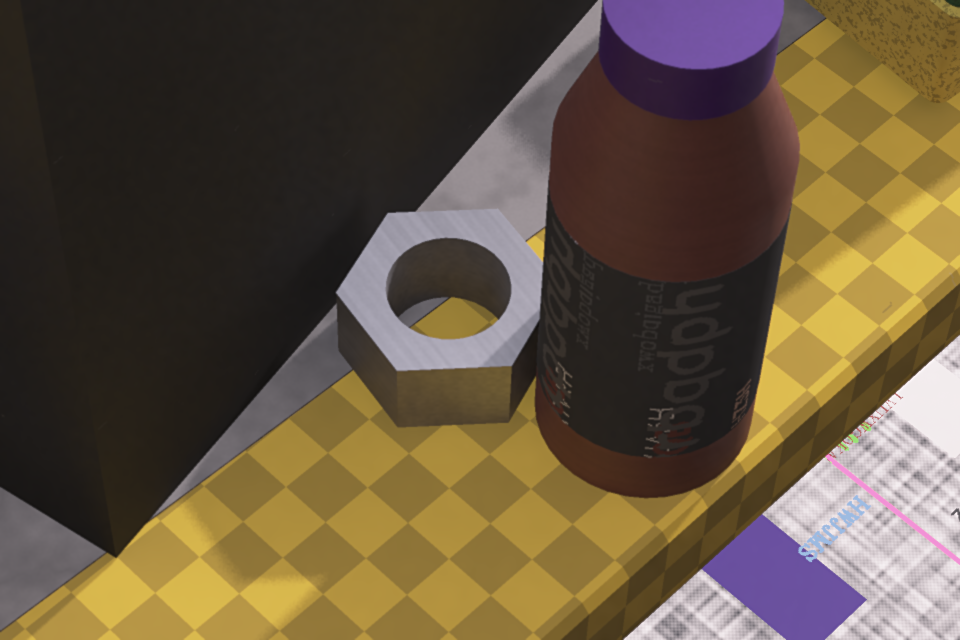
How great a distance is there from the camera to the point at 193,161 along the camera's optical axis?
0.476 meters

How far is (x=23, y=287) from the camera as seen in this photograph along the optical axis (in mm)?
468

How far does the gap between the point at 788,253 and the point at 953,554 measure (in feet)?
3.080

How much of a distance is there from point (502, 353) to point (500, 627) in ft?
0.174

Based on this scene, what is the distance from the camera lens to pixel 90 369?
1.575 feet

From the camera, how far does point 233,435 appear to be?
547 millimetres

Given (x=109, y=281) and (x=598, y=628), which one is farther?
(x=598, y=628)

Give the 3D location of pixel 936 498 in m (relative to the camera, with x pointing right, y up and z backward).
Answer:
(0.249, -0.098, -1.506)

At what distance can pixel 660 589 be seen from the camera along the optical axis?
1.811 feet

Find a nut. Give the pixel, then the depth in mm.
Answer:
[433, 270], 560 mm

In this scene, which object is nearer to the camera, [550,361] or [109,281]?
[109,281]

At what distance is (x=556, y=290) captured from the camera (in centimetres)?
50.6

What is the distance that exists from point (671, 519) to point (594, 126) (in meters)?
0.101

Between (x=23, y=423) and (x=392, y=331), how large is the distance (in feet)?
0.245

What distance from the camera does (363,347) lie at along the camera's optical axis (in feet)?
1.784

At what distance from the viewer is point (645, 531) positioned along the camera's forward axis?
1.762ft

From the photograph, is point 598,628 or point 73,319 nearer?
point 73,319

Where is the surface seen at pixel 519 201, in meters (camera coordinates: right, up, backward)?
(0.008, 0.025, -0.583)
